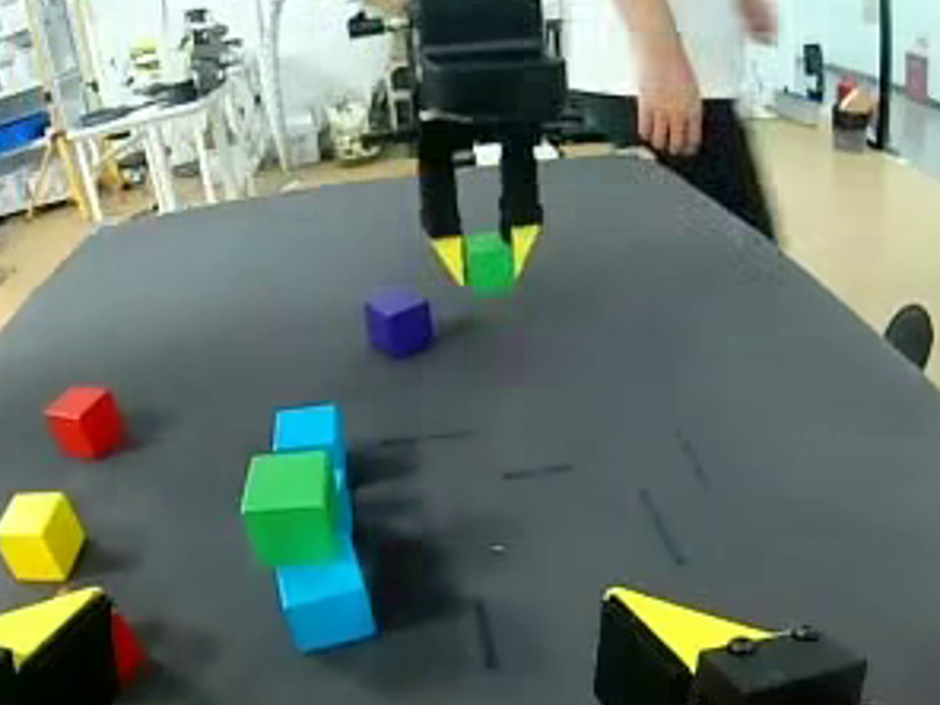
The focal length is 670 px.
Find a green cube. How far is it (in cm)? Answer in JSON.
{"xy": [290, 490], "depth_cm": 22.8}
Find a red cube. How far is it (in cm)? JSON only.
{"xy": [87, 427], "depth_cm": 35.0}
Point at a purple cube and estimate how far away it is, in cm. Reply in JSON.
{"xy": [398, 315], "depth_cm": 40.0}
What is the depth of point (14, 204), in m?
3.996
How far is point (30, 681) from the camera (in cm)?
7.5
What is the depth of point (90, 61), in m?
3.296
